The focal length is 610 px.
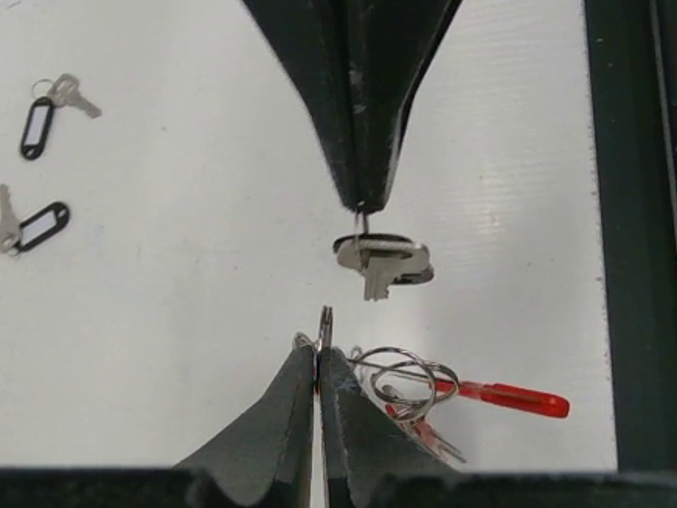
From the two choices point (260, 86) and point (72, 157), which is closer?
point (260, 86)

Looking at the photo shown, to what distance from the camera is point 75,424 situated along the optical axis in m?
0.359

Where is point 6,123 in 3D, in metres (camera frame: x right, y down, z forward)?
(-0.246, -0.097, 0.449)

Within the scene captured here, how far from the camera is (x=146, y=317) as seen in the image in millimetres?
366

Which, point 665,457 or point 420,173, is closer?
point 665,457

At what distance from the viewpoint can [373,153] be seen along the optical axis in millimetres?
135

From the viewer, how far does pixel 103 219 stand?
1.304ft

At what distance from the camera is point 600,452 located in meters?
0.277

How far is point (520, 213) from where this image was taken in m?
0.320

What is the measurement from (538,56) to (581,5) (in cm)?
3.8

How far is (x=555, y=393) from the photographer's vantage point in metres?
0.289

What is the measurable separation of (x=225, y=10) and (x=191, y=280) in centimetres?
18.8

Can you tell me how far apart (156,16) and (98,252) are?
0.174 meters

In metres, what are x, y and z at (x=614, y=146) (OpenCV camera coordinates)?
(0.142, -0.055, 0.319)

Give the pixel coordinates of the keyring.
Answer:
(401, 378)

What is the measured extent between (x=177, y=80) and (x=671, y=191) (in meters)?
0.305

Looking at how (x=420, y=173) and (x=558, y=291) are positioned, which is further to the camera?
(x=420, y=173)

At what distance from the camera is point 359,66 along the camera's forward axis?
11.3 cm
